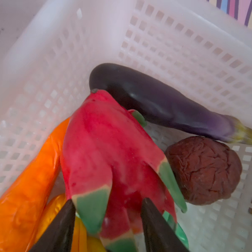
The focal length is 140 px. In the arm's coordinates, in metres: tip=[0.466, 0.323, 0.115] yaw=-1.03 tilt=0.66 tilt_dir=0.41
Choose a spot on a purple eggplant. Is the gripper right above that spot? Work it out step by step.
Purple eggplant: pixel (161, 102)
Going straight down, the gripper lands at: (107, 205)
Offset right in the image ~ 0.060 m
Offset up in the image ~ 0.080 m
Image right, in the arm's axes = (cos(yaw), sin(yaw)) = (cos(-1.03), sin(-1.03)) = (0.515, -0.857)
Image up, in the arm's axes = (-sin(yaw), cos(yaw)) = (0.857, 0.515)
Move = offset right * image right + offset up * image up = 0.060 * (0.515, -0.857) + 0.080 * (0.857, 0.515) = (0.099, -0.010) m
New position = tip + move = (0.466, 0.323) + (0.099, -0.010) = (0.565, 0.313) m
Length of the move = sqrt(0.099**2 + (-0.010)**2) = 0.100 m
Lined up (within 0.02 m)? 0.100 >= 0.02, so no
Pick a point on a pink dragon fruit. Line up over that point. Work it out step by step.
Pink dragon fruit: pixel (102, 153)
Going straight down, the gripper lands at: (107, 205)
Offset right in the image ~ -0.004 m
Offset up in the image ~ 0.033 m
Image right, in the arm's axes = (cos(yaw), sin(yaw)) = (cos(-1.03), sin(-1.03)) = (0.515, -0.857)
Image up, in the arm's axes = (-sin(yaw), cos(yaw)) = (0.857, 0.515)
Move = offset right * image right + offset up * image up = -0.004 * (0.515, -0.857) + 0.033 * (0.857, 0.515) = (0.026, 0.020) m
New position = tip + move = (0.466, 0.323) + (0.026, 0.020) = (0.492, 0.343) m
Length of the move = sqrt(0.026**2 + 0.020**2) = 0.033 m
Lined up before moving (within 0.02 m)? 0.033 >= 0.02, so no
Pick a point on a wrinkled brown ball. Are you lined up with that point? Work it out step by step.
Wrinkled brown ball: pixel (203, 170)
Going straight down, the gripper lands at: (107, 205)
Offset right in the image ~ 0.095 m
Offset up in the image ~ 0.016 m
Image right, in the arm's axes = (cos(yaw), sin(yaw)) = (cos(-1.03), sin(-1.03)) = (0.515, -0.857)
Image up, in the arm's axes = (-sin(yaw), cos(yaw)) = (0.857, 0.515)
Move = offset right * image right + offset up * image up = 0.095 * (0.515, -0.857) + 0.016 * (0.857, 0.515) = (0.063, -0.073) m
New position = tip + move = (0.466, 0.323) + (0.063, -0.073) = (0.529, 0.250) m
Length of the move = sqrt(0.063**2 + (-0.073)**2) = 0.096 m
Lined up (within 0.02 m)? 0.096 >= 0.02, so no
